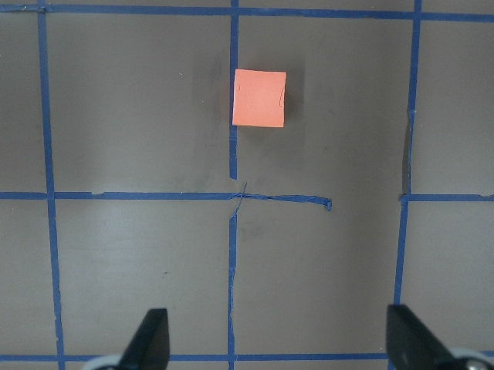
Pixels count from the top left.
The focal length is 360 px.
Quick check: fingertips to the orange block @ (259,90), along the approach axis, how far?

The orange block @ (259,90) is 10.9 in ahead.

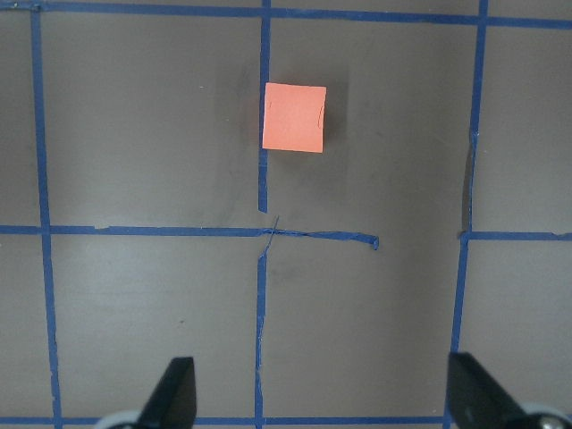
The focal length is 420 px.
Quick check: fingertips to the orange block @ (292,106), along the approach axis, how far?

The orange block @ (292,106) is 10.4 in ahead.

